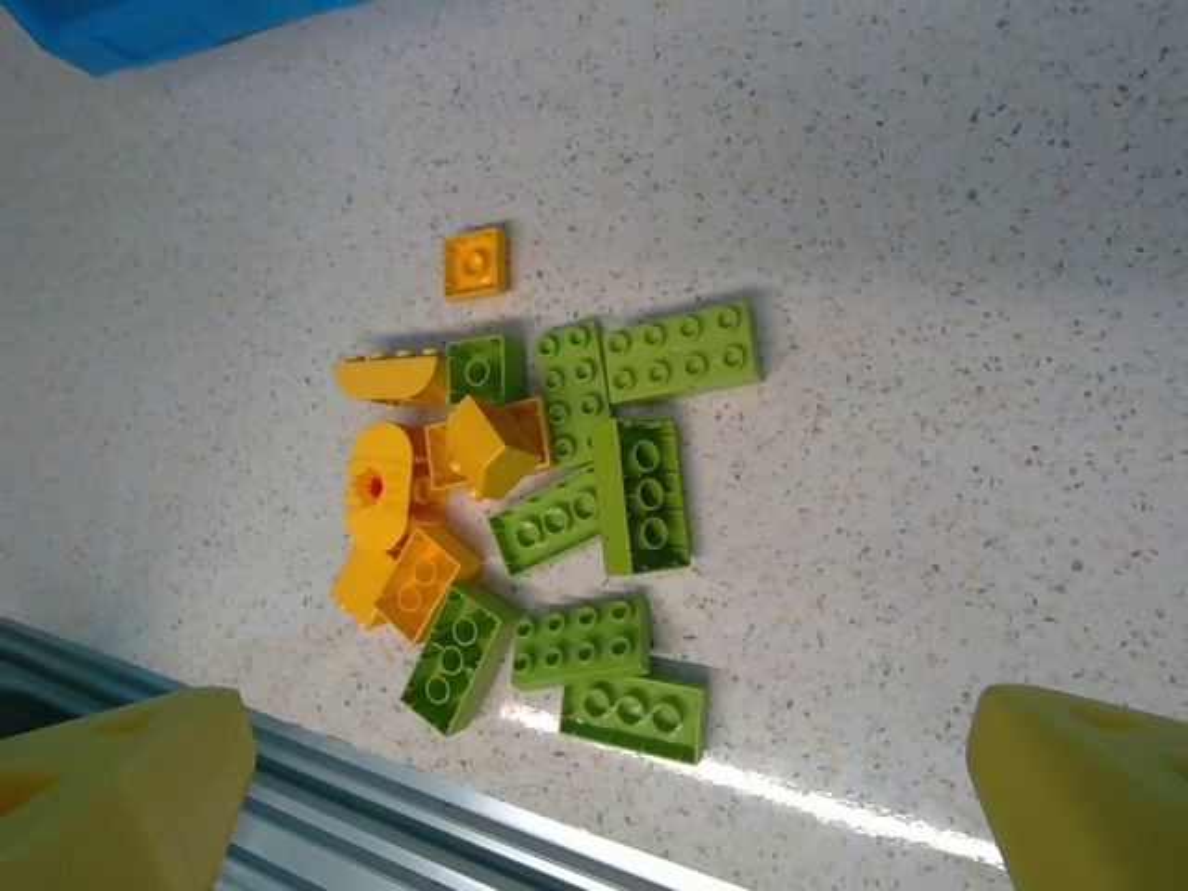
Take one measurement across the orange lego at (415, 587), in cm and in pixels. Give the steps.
True size ≈ 5.3 cm
Edges: (389, 620), (456, 538)
Apparent size = sqrt((456 - 389)^2 + (620 - 538)^2) = 106 px
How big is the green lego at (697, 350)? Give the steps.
True size ≈ 6.5 cm
Edges: (606, 366), (756, 340)
Apparent size = sqrt((756 - 606)^2 + (366 - 340)^2) = 152 px
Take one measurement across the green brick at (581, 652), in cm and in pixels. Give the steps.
True size ≈ 3.2 cm
Edges: (575, 608), (585, 679)
Apparent size = sqrt((585 - 575)^2 + (679 - 608)^2) = 72 px
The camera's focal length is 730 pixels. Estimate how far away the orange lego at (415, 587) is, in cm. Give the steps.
Depth = focal length * true size / apparent size = 730 * 5.3 / 106 = 36.5 cm
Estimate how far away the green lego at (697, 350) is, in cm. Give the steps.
Depth = focal length * true size / apparent size = 730 * 6.5 / 152 = 31.2 cm
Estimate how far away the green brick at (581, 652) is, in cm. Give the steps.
Depth = focal length * true size / apparent size = 730 * 3.2 / 72 = 32.4 cm
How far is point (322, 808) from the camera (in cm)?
39.3
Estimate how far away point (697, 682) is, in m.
0.311
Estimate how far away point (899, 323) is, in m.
0.287
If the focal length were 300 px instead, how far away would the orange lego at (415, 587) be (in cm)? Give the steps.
Depth = focal length * true size / apparent size = 300 * 5.3 / 106 = 15.0 cm
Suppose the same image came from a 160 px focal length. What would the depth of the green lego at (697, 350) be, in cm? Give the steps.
Depth = focal length * true size / apparent size = 160 * 6.5 / 152 = 6.8 cm
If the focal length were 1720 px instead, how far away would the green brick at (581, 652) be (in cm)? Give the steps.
Depth = focal length * true size / apparent size = 1720 * 3.2 / 72 = 76.4 cm
